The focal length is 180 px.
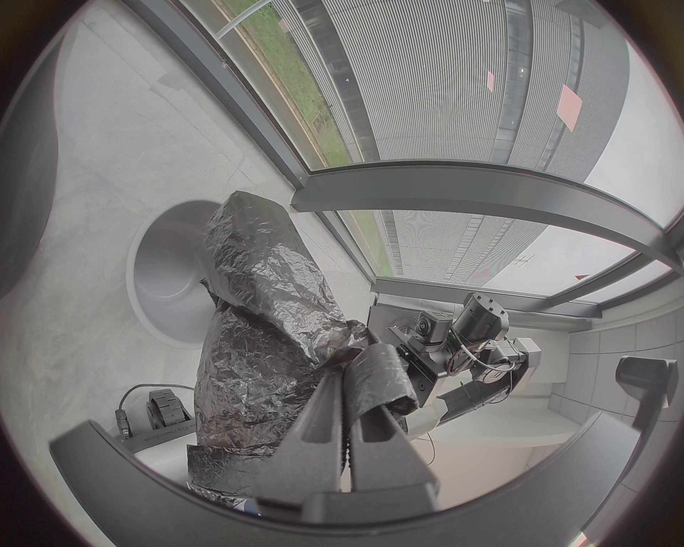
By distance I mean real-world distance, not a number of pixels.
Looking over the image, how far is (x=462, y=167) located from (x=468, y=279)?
1344 millimetres

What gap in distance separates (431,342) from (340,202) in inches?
22.32

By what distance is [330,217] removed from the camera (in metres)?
0.941

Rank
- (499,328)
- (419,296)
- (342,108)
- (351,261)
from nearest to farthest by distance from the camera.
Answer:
(499,328) < (342,108) < (351,261) < (419,296)

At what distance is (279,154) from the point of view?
0.559 metres

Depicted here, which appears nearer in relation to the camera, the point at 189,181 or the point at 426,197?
the point at 189,181

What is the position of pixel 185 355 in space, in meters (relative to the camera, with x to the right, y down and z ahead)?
(-0.425, 0.218, 0.382)

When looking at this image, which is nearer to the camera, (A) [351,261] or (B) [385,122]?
(B) [385,122]

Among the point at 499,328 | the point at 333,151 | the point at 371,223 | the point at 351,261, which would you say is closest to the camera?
the point at 499,328

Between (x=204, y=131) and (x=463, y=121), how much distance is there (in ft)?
2.337

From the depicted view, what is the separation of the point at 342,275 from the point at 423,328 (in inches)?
42.85

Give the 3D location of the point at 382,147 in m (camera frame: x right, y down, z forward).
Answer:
(0.137, -0.433, 0.547)

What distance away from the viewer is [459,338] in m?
0.220

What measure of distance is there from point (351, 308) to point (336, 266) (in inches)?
20.76

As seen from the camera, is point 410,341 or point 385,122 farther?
point 385,122

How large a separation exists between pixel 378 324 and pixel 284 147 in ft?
6.331

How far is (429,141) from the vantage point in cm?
47.3

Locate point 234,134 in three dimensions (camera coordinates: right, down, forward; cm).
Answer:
(-32.5, -42.7, 42.8)

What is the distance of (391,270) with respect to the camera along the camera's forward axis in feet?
5.838

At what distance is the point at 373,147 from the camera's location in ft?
1.834

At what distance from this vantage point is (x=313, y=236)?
91.1 centimetres

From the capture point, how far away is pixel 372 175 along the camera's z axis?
0.612 meters

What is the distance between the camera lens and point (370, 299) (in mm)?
2127
